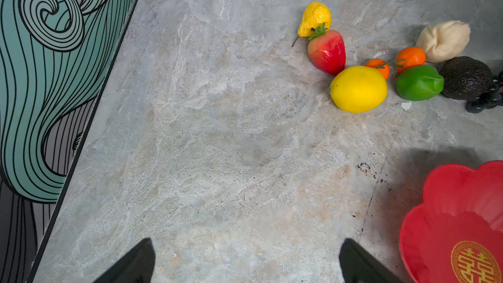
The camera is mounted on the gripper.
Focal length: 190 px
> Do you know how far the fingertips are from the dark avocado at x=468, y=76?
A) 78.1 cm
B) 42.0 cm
B)
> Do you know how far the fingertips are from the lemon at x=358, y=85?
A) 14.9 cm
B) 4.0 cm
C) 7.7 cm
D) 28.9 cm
D)
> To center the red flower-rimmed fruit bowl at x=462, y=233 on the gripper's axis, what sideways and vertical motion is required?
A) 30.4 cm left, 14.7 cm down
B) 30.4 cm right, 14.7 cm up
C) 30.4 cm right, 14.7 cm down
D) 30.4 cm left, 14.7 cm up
C)
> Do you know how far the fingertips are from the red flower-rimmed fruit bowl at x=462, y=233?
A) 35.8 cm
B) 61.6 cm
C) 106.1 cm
A)
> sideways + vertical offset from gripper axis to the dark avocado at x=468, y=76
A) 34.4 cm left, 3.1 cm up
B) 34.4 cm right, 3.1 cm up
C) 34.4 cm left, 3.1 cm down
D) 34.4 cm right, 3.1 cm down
B)
